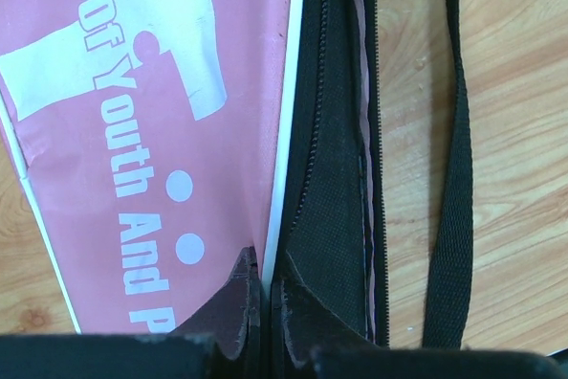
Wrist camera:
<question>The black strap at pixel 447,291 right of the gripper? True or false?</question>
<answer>True</answer>
